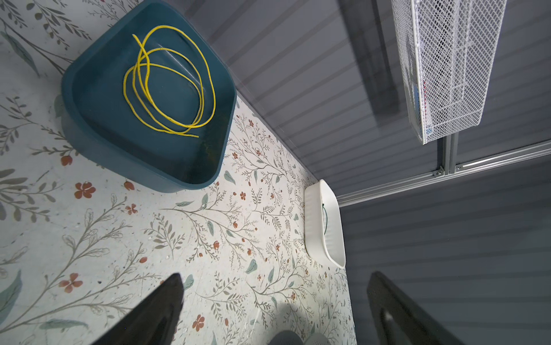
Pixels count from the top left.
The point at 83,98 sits 21.4cm from the camera.
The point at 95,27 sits 24.8cm from the camera.
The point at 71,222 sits 18.1cm from the camera.
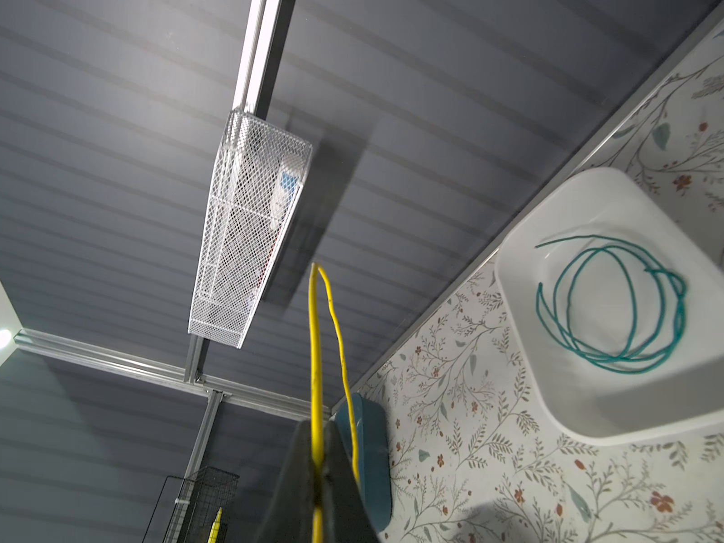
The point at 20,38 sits 32.9cm from the camera.
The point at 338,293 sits 67.5cm from the camera.
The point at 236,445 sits 86.2cm from the camera.
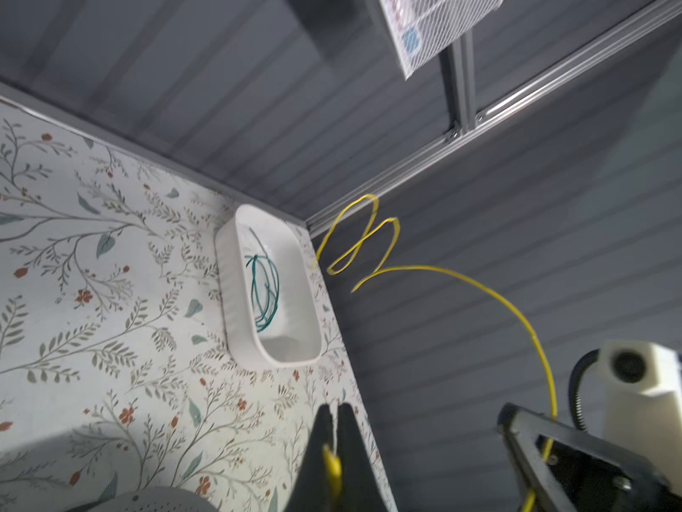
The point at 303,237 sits 73.2cm from the camera.
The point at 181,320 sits 34.9cm from the camera.
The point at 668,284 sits 50.0cm from the camera.
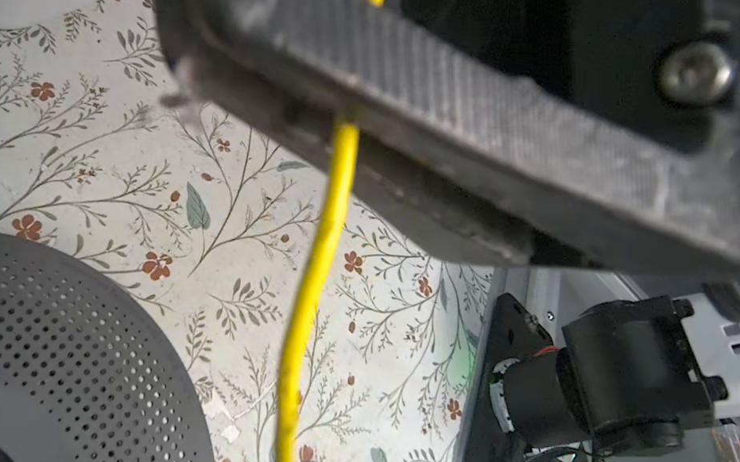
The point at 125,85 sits 34.6cm from the camera.
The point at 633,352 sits 38.3cm from the camera.
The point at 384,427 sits 38.6cm from the camera.
